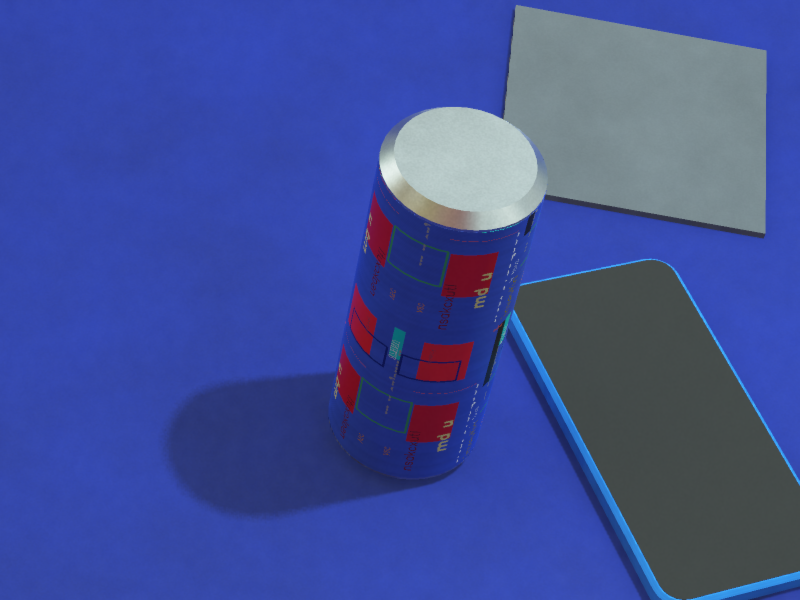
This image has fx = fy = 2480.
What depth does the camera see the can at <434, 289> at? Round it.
77 cm.
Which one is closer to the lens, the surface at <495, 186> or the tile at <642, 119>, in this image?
The surface at <495, 186>.
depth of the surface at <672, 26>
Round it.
102 cm.
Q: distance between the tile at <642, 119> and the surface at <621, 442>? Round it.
17 cm.
